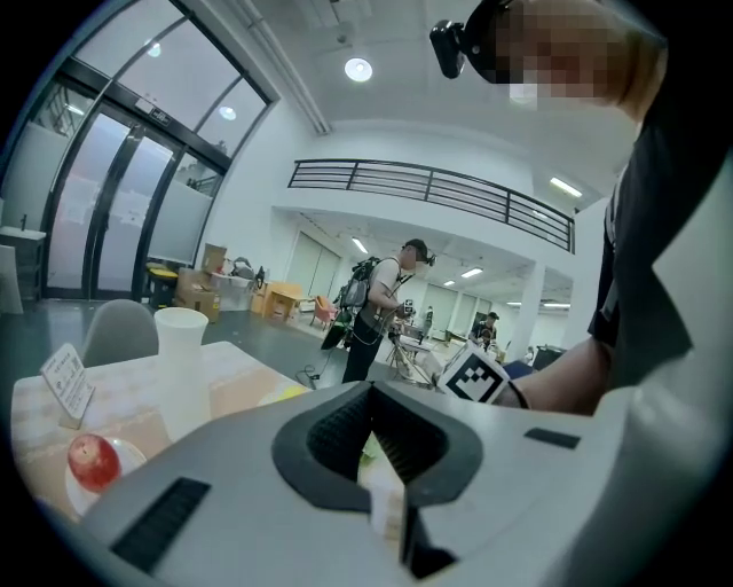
* **front-most of the surface at (381,154), the surface at (499,180):** the surface at (499,180)
* **closer one (the surface at (496,175), the surface at (282,186)):** the surface at (496,175)
* **the surface at (316,147) distance from lens:** 347 centimeters
* **camera range to the surface at (244,256):** 310 centimeters
* **the surface at (310,307) camera depth:** 595 centimeters
* **the surface at (499,180) ↔ the surface at (244,256) distance:** 543 centimeters
